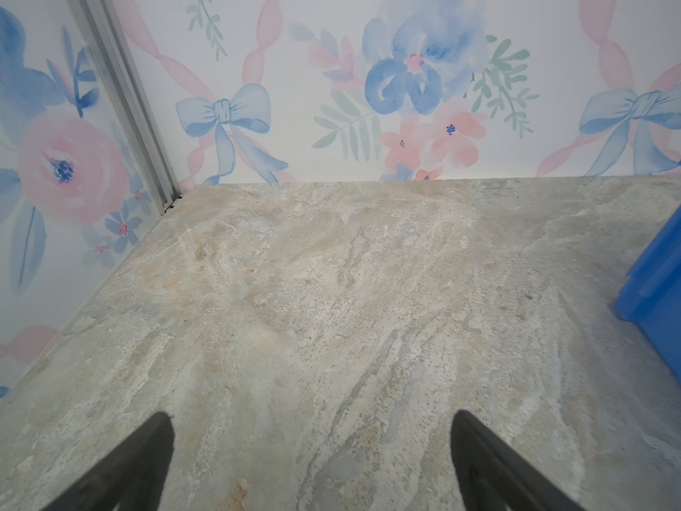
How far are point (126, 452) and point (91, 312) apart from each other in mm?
256

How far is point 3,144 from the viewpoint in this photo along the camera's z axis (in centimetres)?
23.6

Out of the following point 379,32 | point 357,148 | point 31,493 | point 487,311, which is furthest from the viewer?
point 357,148

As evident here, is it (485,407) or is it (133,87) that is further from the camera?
(133,87)

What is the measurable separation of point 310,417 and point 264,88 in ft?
1.273

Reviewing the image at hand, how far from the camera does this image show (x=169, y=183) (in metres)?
0.443

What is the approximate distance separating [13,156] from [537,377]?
478 mm

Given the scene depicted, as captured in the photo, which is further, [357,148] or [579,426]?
[357,148]

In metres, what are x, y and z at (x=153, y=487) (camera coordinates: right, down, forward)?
(-0.054, 0.062, 0.075)

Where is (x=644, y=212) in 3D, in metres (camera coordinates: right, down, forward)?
(0.339, -0.045, 0.359)

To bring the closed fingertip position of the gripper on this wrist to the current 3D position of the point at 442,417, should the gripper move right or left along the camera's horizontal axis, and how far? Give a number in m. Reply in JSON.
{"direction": "right", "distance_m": 0.074}

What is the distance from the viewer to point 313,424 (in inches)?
7.13

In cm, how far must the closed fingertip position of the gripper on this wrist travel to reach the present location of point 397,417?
11.4

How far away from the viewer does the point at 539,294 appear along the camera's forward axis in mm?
268

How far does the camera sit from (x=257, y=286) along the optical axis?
274 millimetres

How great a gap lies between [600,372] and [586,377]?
0.037 ft

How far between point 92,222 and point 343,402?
364mm

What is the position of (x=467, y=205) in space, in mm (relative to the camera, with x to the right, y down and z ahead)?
(158, -58, 380)

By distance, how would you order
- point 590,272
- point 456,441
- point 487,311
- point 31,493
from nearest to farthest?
point 456,441 → point 31,493 → point 487,311 → point 590,272

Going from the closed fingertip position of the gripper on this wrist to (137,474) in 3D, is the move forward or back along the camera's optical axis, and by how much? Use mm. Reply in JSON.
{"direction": "back", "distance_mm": 25}

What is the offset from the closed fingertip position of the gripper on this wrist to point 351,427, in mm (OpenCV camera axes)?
(16, 49, 88)

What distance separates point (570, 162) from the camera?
17.89 inches

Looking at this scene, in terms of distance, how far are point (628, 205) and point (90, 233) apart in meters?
0.645

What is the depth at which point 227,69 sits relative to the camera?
0.379m

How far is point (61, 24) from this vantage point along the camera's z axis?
0.298 m

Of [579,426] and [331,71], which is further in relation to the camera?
[331,71]

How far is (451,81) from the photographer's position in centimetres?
39.5
